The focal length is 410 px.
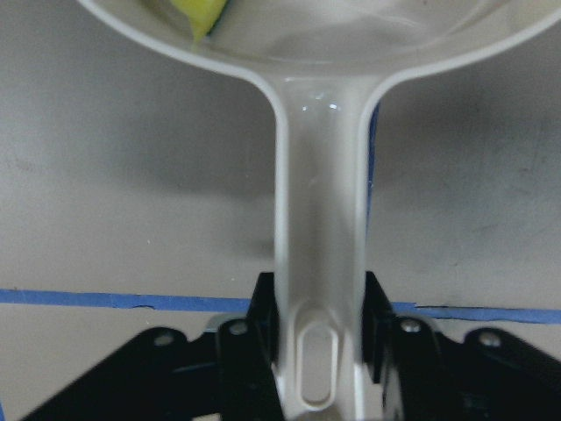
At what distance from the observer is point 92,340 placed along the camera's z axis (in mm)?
246

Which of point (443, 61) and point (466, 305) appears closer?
point (443, 61)

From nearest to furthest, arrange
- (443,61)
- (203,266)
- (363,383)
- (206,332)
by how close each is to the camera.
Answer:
(206,332) → (363,383) → (443,61) → (203,266)

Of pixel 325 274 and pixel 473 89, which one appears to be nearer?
pixel 325 274

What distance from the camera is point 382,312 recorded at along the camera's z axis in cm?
12.3

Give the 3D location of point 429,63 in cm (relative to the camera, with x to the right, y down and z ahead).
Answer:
(5.6, -5.7, 15.7)

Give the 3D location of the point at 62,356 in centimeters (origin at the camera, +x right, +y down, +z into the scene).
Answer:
(-13.6, 9.0, 24.8)

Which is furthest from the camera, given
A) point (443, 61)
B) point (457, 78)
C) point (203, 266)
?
point (203, 266)

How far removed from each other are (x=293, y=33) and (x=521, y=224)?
0.161 meters

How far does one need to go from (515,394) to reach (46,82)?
9.35 inches

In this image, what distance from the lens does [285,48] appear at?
0.178 meters

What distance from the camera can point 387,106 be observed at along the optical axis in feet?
0.690

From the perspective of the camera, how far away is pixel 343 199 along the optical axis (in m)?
0.151

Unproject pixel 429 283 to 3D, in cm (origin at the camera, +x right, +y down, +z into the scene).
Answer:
(8.3, 4.3, 23.4)

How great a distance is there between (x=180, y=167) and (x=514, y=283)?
0.659 feet

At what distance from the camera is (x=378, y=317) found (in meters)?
0.120

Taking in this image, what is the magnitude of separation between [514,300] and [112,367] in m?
0.226

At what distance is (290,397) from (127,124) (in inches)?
6.17

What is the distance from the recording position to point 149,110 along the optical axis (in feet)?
0.695

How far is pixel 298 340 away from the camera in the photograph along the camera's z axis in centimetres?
14.6

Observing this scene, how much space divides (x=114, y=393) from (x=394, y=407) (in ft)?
0.196

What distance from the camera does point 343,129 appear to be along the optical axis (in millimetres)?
151
